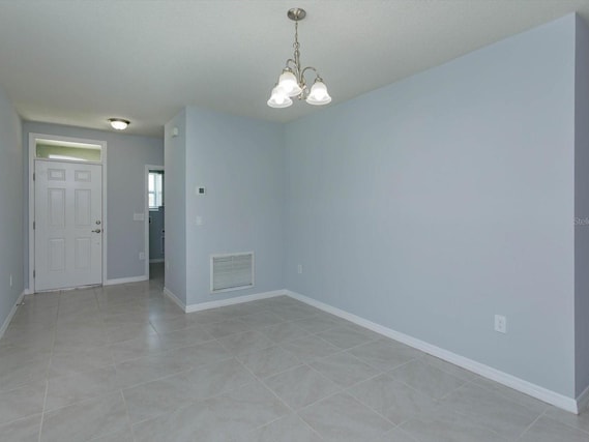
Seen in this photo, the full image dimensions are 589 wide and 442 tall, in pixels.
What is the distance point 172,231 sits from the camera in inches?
176

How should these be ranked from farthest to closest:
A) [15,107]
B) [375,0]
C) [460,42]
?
[15,107] > [460,42] > [375,0]

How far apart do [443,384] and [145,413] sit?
6.62 feet

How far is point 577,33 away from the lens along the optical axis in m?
2.14

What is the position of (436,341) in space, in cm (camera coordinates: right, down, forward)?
(120, 102, 288)

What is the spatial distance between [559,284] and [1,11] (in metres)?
3.92

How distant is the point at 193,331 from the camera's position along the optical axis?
3349mm

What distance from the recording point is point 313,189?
14.0 ft

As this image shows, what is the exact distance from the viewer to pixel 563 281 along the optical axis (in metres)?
2.17

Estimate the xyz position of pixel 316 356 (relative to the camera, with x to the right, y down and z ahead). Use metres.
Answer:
(0.18, 1.15, 2.83)

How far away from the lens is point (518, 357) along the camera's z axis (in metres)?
2.38

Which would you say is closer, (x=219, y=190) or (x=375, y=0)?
(x=375, y=0)

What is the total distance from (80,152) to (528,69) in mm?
6564

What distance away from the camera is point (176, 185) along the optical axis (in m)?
4.28

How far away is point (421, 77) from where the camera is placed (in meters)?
2.96

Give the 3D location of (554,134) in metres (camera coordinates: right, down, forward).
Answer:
(1.65, -0.56, 2.19)

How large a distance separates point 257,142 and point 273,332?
252 cm

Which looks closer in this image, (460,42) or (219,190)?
(460,42)

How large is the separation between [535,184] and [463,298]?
99cm

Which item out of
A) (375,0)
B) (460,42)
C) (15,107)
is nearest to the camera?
(375,0)

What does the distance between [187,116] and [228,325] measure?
2.48m

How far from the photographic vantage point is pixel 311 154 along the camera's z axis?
4.28 meters

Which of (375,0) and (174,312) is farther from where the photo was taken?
(174,312)
